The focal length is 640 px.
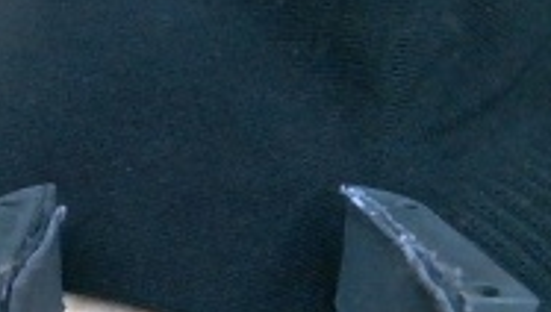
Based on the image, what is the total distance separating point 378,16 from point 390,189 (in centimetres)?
3.0

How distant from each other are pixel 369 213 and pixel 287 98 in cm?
2.9

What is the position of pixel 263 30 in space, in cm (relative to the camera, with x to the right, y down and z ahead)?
(-0.3, -2.2, 11.7)

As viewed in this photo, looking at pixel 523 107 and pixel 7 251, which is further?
pixel 523 107

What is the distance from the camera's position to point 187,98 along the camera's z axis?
0.11 meters

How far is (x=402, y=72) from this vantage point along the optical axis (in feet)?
0.37

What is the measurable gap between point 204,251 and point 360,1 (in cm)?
5.1

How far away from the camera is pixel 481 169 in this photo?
0.361 ft

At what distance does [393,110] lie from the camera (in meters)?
0.11

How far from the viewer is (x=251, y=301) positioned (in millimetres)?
96

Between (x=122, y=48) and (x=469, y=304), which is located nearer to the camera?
(x=469, y=304)

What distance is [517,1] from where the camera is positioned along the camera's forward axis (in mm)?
120

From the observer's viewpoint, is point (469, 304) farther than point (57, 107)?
No

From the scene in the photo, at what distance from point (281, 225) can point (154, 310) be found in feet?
0.08

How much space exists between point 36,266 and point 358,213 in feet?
0.15

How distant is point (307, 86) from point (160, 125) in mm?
26

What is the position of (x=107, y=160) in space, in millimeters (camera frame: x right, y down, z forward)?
(-27, 1, 101)

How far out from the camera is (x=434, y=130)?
0.367 ft

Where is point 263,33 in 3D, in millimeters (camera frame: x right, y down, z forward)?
(-3, -21, 117)

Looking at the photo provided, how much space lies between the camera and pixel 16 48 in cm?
10.7

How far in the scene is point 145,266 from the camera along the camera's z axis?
9.6cm
